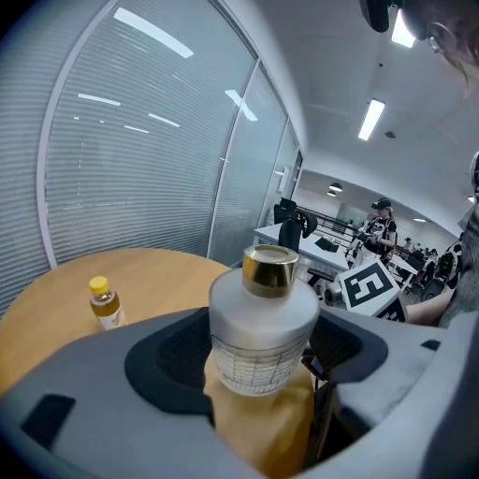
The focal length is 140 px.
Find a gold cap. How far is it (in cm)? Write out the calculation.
Position in the image: (268, 267)
Edge pixels: (243, 267), (294, 275)
Apparent span = sqrt((294 - 243)^2 + (275 - 267)^2) = 52 px
Physical span: about 2.3 cm
Depth = focal length * physical span / apparent span = 140 * 2.3 / 52 = 6.2 cm
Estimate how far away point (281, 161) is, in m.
2.117
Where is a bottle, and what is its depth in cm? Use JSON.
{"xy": [265, 312], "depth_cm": 6.0}
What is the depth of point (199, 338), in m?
0.066
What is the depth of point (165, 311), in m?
0.366
